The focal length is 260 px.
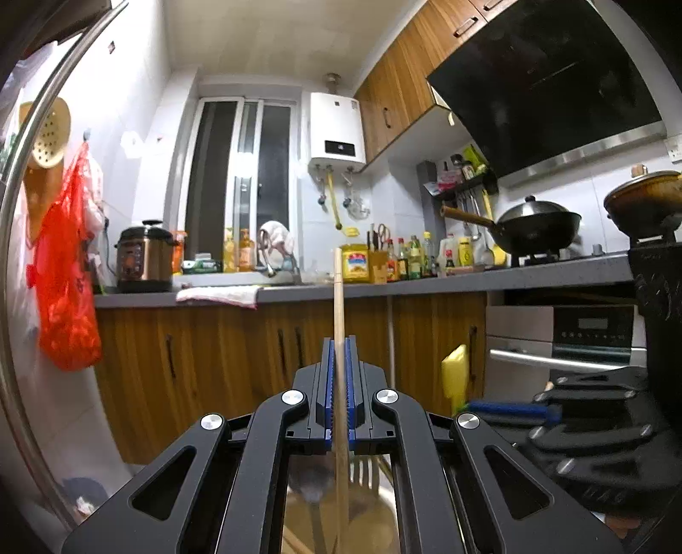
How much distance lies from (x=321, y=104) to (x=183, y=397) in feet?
5.71

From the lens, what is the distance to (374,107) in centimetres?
135.2

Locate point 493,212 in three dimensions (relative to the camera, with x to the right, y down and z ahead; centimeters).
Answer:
(73.2, -33.4, 108.9)

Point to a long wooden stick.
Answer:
(339,298)

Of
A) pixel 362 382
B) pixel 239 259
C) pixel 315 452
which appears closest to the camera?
pixel 315 452

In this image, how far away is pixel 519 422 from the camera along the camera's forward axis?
0.09 m

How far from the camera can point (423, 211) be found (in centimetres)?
149.4

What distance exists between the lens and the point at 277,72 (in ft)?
4.85

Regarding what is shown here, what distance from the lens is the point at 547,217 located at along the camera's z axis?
1.831ft

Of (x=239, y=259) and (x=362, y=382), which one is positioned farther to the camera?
(x=239, y=259)

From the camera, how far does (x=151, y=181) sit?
3.515 feet

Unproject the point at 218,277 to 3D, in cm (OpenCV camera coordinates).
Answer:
(-66.4, -2.4, 130.8)

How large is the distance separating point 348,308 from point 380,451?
90.6 centimetres

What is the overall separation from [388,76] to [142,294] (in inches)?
63.48

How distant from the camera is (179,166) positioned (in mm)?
1319

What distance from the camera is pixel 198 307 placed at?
78.1 centimetres

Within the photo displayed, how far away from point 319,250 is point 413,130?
839 mm

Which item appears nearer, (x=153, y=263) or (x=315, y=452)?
(x=315, y=452)

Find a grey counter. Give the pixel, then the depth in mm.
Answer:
(426,288), 774 mm

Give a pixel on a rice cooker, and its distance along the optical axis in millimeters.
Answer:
[143,256], 785 millimeters

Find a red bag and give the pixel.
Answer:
[66, 290]

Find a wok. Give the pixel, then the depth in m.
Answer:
(537, 230), 0.610 m
